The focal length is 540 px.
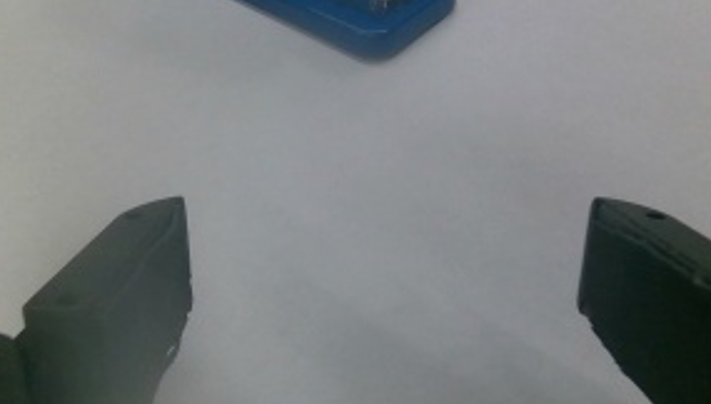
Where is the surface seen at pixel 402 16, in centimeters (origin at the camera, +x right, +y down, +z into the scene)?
(1.6, -6.5, 18.9)

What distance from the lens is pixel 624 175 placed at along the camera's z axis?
15.4 centimetres

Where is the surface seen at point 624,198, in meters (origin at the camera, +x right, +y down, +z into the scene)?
(0.073, -0.001, 0.150)

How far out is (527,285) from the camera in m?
0.137

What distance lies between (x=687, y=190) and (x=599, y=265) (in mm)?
82

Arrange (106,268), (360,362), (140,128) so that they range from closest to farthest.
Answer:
(106,268), (360,362), (140,128)

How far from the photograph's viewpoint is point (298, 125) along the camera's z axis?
0.175 meters

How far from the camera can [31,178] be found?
0.170 meters

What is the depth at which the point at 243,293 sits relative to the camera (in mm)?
141

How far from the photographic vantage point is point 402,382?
125 mm

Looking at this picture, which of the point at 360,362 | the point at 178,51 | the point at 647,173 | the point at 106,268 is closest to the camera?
the point at 106,268

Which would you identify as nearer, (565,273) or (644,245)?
(644,245)

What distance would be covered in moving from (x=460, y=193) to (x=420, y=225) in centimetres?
1.6

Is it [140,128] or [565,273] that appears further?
[140,128]

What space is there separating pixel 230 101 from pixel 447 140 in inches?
2.94

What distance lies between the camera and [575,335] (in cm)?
12.9

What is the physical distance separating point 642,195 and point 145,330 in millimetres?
132

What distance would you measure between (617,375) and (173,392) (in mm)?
101

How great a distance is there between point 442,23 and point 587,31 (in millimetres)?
50

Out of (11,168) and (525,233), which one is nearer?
(525,233)

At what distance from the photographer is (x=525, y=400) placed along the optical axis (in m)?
0.121

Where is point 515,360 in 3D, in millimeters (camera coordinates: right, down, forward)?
(36, 36, 126)

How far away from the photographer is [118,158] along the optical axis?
6.77 inches
